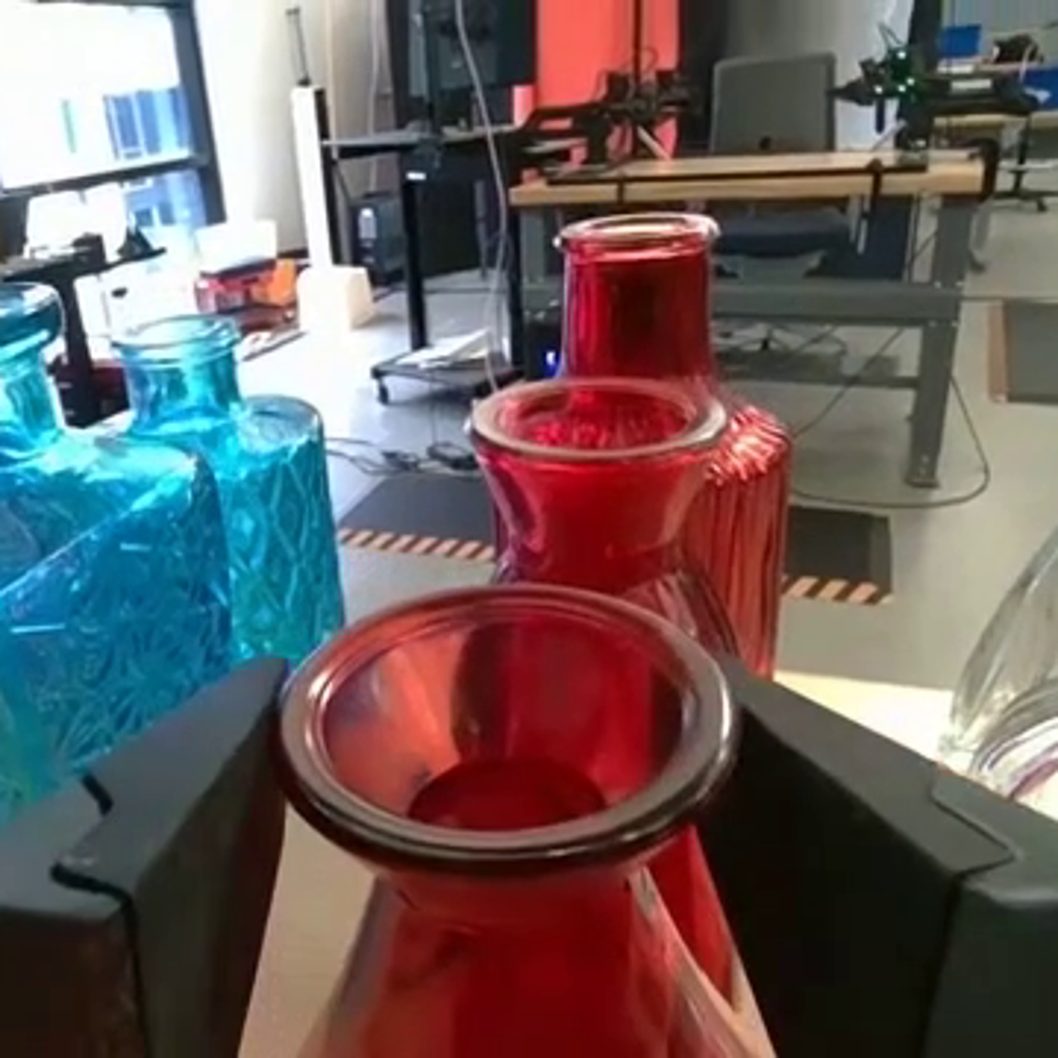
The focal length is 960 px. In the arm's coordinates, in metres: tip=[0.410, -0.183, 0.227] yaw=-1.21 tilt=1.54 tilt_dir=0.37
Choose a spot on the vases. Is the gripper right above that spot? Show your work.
Vases: pixel (498, 856)
Spot straight below the gripper: (492, 692)
Offset right in the picture ≈ -0.003 m
Offset up in the picture ≈ -0.035 m
Picture right, in the arm's axes = (cos(yaw), sin(yaw)) = (cos(-1.21), sin(-1.21)) = (0.353, -0.936)
Picture up, in the arm's axes = (-sin(yaw), cos(yaw)) = (0.936, 0.353)
Move = offset right × picture right + offset up × picture up = -0.003 × (0.353, -0.936) + (-0.035) × (0.936, 0.353) = (-0.034, -0.010) m
Goal = tip + move = (0.410, -0.183) + (-0.034, -0.010) = (0.376, -0.193) m
Length of the move = √((-0.034)² + (-0.010)²) = 0.035 m
Lined up (within 0.02 m)? 0.035 ≥ 0.02, so no
